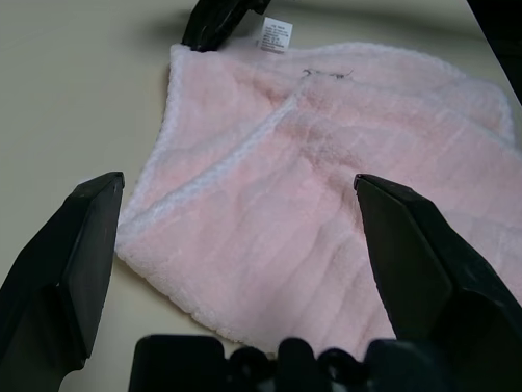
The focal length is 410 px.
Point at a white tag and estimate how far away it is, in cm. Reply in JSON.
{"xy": [276, 33], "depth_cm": 35.8}
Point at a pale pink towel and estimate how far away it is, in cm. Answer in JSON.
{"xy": [240, 225], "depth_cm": 22.5}
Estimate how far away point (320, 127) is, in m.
0.289
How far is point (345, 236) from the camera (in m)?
0.225
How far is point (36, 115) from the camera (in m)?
0.295
